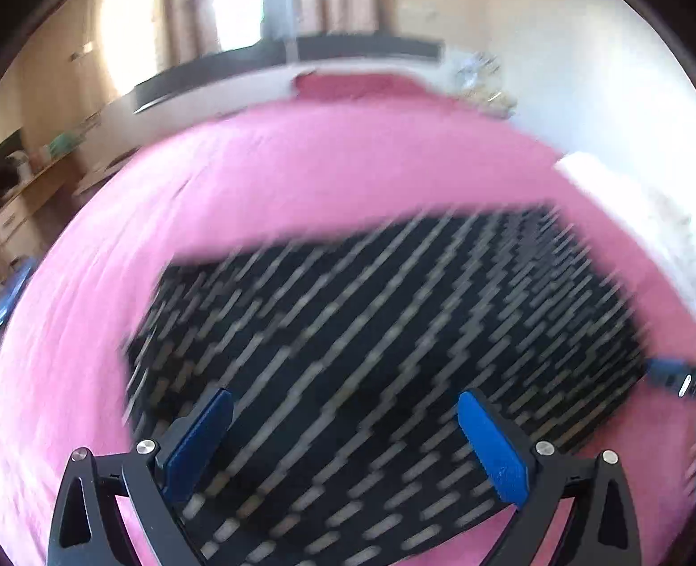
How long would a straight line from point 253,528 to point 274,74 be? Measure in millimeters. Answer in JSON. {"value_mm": 1639}
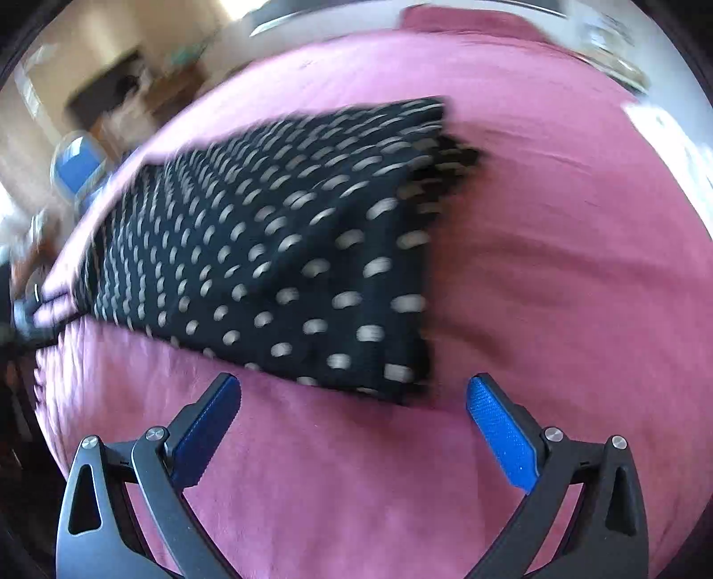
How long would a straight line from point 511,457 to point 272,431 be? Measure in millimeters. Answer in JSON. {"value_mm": 104}
